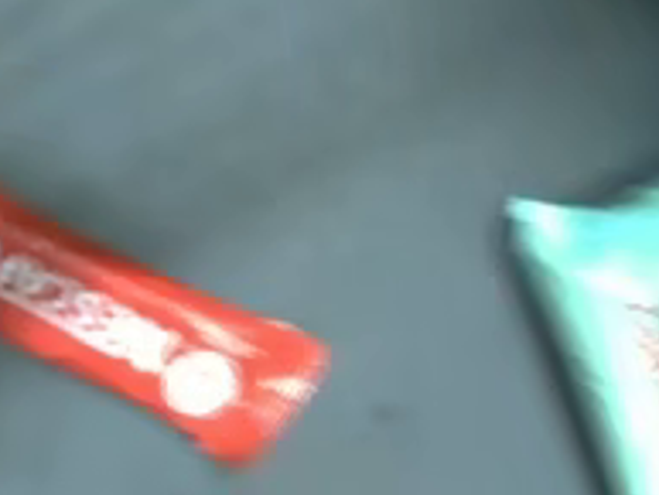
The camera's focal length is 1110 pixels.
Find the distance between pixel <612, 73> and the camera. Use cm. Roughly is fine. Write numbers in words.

twenty-five centimetres

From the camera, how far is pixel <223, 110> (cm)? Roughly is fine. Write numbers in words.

twenty-three centimetres

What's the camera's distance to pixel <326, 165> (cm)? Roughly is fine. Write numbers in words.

twenty-four centimetres

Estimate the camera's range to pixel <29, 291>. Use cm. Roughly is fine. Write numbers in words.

twenty-two centimetres

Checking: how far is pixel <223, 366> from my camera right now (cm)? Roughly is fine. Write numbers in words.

twenty-three centimetres

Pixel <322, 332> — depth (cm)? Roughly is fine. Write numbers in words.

twenty-five centimetres

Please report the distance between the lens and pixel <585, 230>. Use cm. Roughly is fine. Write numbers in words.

twenty-five centimetres

